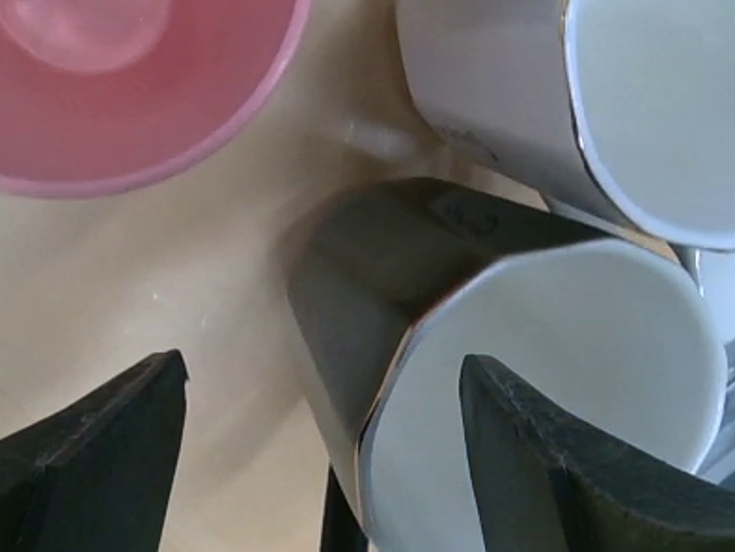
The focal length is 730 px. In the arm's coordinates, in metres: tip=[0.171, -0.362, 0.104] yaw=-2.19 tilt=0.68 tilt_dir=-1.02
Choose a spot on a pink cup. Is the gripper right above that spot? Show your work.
Pink cup: at (49, 12)
Going straight down, the gripper lands at: (248, 269)
Error right in the picture ≈ -0.050 m
Error up in the picture ≈ 0.076 m
Picture right, in the arm's axes = (cos(yaw), sin(yaw)) = (cos(-2.19), sin(-2.19)) = (-0.580, -0.814)
Picture up, in the arm's axes = (-sin(yaw), cos(yaw)) = (0.814, -0.580)
Move = error right × picture right + error up × picture up = -0.050 × (-0.580, -0.814) + 0.076 × (0.814, -0.580) = (0.091, -0.003) m
Target = tip + move = (0.171, -0.362) + (0.091, -0.003) = (0.262, -0.365) m
Length of the move = √(0.091² + (-0.003)²) = 0.091 m
Lined up (within 0.02 m)? 0.091 ≥ 0.02, so no
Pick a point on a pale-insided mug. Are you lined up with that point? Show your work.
Pale-insided mug: at (666, 27)
Going straight down, the gripper lands at: (248, 269)
Error right in the picture ≈ 0.082 m
Error up in the picture ≈ 0.068 m
Picture right, in the arm's axes = (cos(yaw), sin(yaw)) = (cos(-2.19), sin(-2.19)) = (-0.580, -0.814)
Picture up, in the arm's axes = (-sin(yaw), cos(yaw)) = (0.814, -0.580)
Move = error right × picture right + error up × picture up = 0.082 × (-0.580, -0.814) + 0.068 × (0.814, -0.580) = (0.008, -0.106) m
Target = tip + move = (0.171, -0.362) + (0.008, -0.106) = (0.179, -0.468) m
Length of the move = √(0.008² + (-0.106)²) = 0.106 m
Lined up (within 0.02 m)? 0.106 ≥ 0.02, so no
